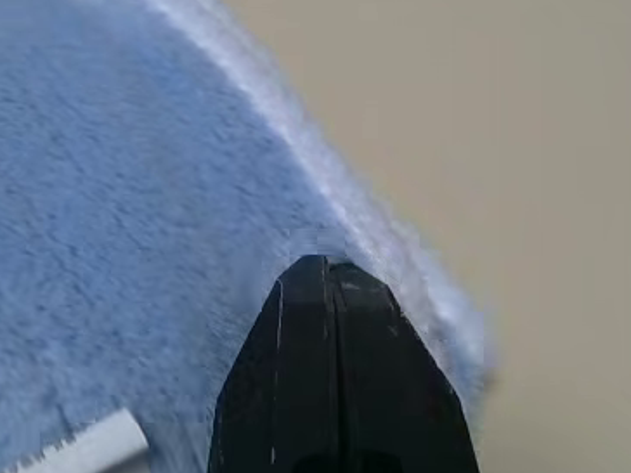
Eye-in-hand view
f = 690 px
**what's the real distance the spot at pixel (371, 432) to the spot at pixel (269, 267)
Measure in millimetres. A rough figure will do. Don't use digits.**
Fifty-five millimetres

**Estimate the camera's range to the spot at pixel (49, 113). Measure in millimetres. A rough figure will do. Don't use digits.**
One hundred thirty-seven millimetres

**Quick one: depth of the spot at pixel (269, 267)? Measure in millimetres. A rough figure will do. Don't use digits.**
One hundred thirty millimetres

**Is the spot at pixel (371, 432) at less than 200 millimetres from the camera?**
Yes

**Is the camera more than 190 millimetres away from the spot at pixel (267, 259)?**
No

